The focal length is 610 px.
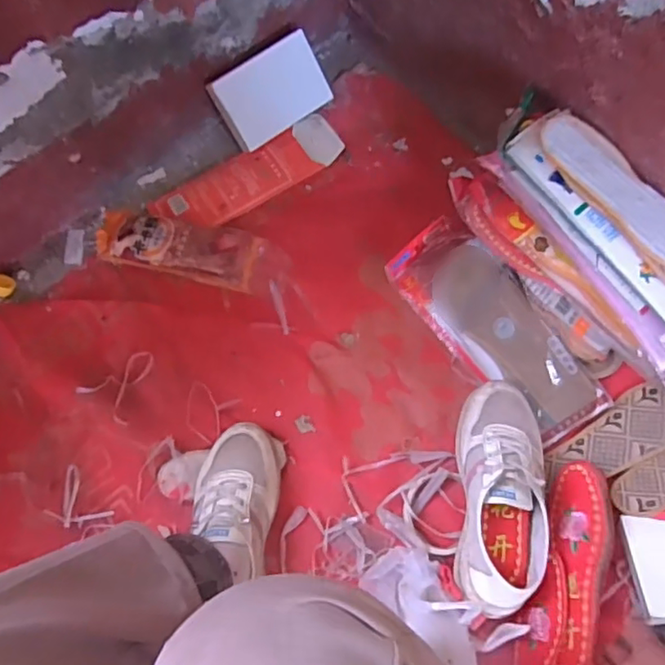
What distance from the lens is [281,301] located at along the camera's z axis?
0.794 metres

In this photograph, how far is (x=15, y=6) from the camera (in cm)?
59.1

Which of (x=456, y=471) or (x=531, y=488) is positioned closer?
(x=531, y=488)

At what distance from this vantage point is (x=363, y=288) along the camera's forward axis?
80.4 centimetres

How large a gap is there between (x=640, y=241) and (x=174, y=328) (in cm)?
56.9

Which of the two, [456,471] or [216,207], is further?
[216,207]

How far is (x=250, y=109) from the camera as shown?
2.872ft

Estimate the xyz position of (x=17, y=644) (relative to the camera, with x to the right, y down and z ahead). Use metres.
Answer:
(-0.177, 0.175, 0.341)

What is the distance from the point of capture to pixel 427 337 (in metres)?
0.781

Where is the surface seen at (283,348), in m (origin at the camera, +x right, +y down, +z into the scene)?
(-0.063, 0.020, 0.778)

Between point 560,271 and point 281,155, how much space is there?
435 millimetres

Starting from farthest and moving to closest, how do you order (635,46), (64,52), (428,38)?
(428,38) > (64,52) > (635,46)

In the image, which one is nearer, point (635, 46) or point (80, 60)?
point (635, 46)

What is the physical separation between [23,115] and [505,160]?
0.552m

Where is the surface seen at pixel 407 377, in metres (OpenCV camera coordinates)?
(0.093, 0.056, 0.756)

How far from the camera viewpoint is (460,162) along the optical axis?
2.942ft

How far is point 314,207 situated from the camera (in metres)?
0.861

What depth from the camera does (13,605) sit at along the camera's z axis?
362 mm

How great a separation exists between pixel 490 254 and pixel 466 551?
0.362 meters

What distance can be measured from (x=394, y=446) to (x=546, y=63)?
479mm

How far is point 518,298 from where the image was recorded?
762mm

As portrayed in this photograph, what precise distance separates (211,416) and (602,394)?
479 millimetres

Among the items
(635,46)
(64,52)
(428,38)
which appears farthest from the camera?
(428,38)
